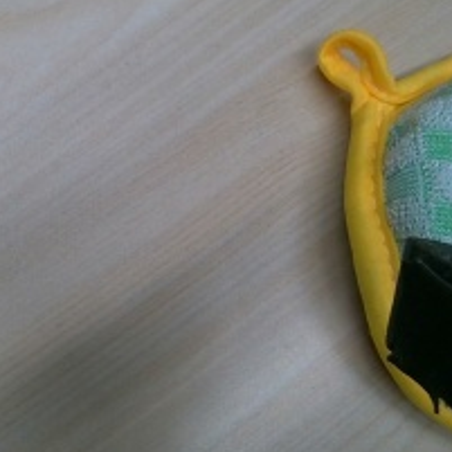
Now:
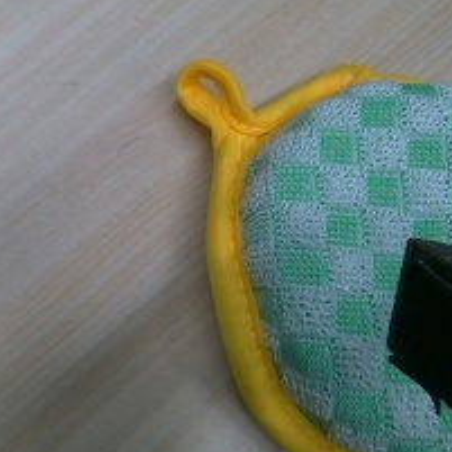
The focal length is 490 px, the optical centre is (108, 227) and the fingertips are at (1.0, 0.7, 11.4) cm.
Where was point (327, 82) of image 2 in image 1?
out of view
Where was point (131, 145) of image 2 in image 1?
[268, 106]
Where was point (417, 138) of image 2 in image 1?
out of view
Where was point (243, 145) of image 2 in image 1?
[383, 112]
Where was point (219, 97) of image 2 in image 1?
[359, 67]
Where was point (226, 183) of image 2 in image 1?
[366, 145]
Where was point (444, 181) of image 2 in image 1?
out of view
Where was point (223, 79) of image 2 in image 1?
[368, 48]
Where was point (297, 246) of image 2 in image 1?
[446, 201]
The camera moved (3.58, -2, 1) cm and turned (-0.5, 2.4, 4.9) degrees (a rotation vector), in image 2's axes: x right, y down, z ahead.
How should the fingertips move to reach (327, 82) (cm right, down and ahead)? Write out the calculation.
Match in image 1: out of view, so can't triangulate
Depth by eye: about 15.1 cm
Right of the camera = (x - centre x) * depth / focal length = (327 - 108) * 15.1 / 490 = 6.7 cm
Down from the camera = (y - centre y) * depth / focal length = (82 - 227) * 15.1 / 490 = -4.5 cm
From the fingertips = (right, down, depth) - fingertips = (6.7, -4.5, 15.1) - (1.0, 0.7, 11.4) = (5.7, -5.2, 3.7) cm
Between the fingers? no
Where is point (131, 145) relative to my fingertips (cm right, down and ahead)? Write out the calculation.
Match in image 1: (268, 106)
Lens distortion: small
Corrected for the turn = (268, 106) rotated by (0.5, -2.4, -4.9) degrees = (235, 91)
Disparity in x = 235 - 131 = 104 px
Pixels from centre = 235 - 108 = 127 px
Depth = (focal length * move right - pixels from centre * move ahead) / disparity = (490 * 3.58 - 127 * 1) / 104 = (1754.2 - 127) / 104 = 1627.2 / 104 = 15.6 cm
Right of the camera = (x - centre x) * depth / focal length = (131 - 108) * 15.6 / 490 = 0.7 cm
Down from the camera = (y - centre y) * depth / focal length = (145 - 227) * 15.6 / 490 = -2.6 cm
From the fingertips = (right, down, depth) - fingertips = (0.7, -2.6, 15.6) - (1.0, 0.7, 11.4) = (-0.3, -3.3, 4.2) cm
Between the fingers? no
